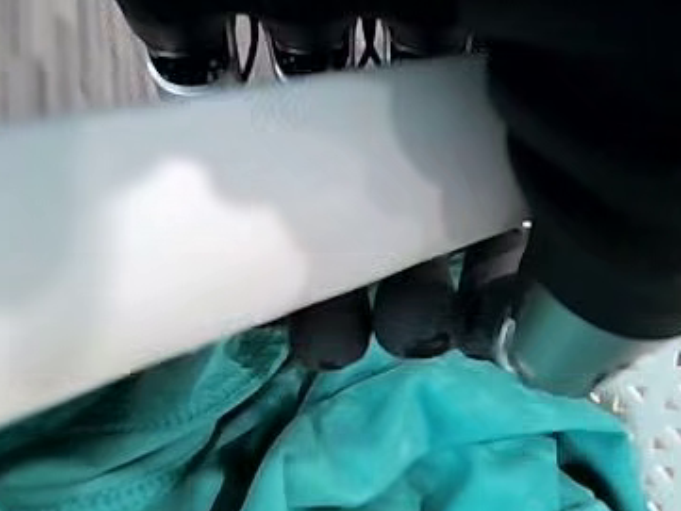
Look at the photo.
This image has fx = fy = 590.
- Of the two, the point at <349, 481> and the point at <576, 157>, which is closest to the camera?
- The point at <576, 157>
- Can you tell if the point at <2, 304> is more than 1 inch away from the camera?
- Yes
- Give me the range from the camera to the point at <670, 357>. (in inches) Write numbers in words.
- Seven inches
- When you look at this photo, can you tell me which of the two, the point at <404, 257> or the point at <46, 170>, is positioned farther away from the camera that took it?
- The point at <404, 257>
